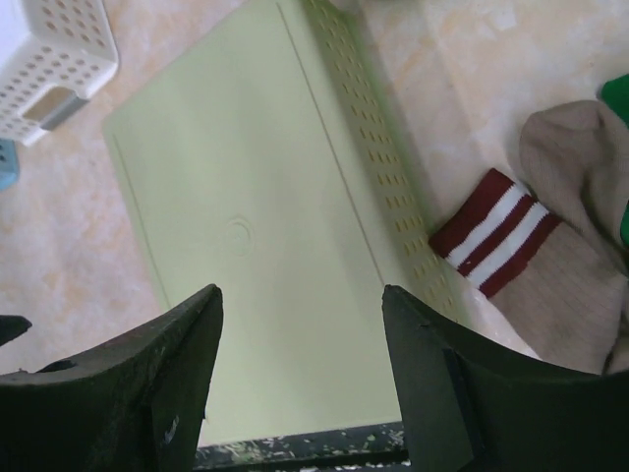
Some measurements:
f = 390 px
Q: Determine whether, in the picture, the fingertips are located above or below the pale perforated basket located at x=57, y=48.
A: Below
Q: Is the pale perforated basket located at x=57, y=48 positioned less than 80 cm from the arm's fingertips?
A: Yes
